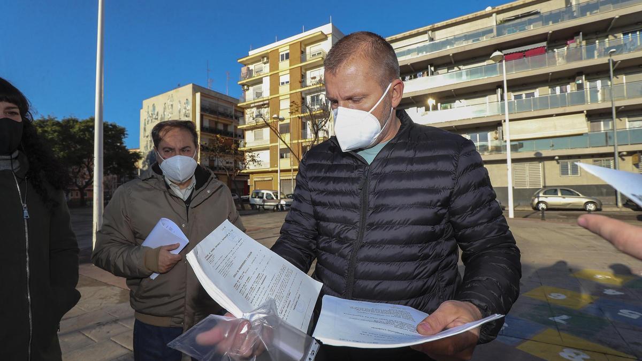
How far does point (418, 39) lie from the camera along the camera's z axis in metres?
26.1

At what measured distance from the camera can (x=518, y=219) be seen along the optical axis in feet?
46.0

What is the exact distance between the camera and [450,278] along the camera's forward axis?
1.37m

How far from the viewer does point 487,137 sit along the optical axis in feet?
73.1

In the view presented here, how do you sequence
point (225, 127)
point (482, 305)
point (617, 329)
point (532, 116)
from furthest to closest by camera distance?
point (225, 127) → point (532, 116) → point (617, 329) → point (482, 305)

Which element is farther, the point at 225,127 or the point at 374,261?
the point at 225,127

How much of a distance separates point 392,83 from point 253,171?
111ft

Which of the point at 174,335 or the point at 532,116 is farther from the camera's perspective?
the point at 532,116

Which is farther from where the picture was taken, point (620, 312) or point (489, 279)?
point (620, 312)

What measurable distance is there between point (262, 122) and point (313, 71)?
7.54 m

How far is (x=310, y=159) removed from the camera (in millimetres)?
1736

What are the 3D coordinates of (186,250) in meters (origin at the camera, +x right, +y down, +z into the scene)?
(-0.90, 0.46, 2.04)

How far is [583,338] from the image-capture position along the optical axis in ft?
10.1

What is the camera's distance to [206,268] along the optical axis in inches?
37.2

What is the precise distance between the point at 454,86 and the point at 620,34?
33.8ft

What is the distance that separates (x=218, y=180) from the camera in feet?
8.21

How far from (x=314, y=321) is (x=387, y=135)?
39.1 inches

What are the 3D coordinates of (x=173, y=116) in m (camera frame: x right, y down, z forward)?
(-18.79, -8.16, 38.91)

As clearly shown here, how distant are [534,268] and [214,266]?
22.2 ft

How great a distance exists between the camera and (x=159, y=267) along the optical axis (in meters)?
1.82

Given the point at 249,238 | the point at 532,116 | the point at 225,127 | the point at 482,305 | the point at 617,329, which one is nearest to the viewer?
the point at 482,305

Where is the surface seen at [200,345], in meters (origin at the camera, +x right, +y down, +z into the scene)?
(-0.34, 0.46, 0.85)

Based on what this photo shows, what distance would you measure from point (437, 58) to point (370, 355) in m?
25.9
